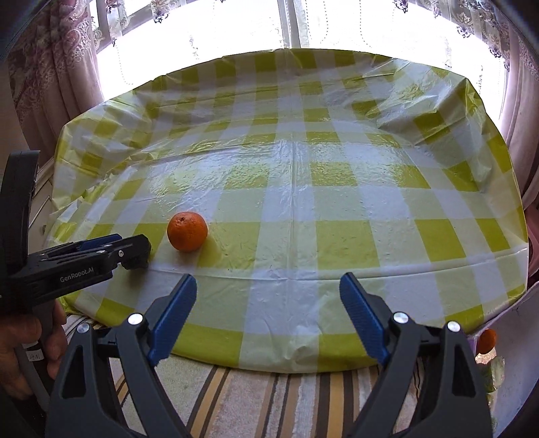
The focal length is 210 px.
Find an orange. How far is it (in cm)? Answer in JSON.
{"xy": [188, 228], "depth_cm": 18.1}
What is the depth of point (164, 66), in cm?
46.2
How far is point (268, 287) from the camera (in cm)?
16.4
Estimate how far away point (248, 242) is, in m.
0.198
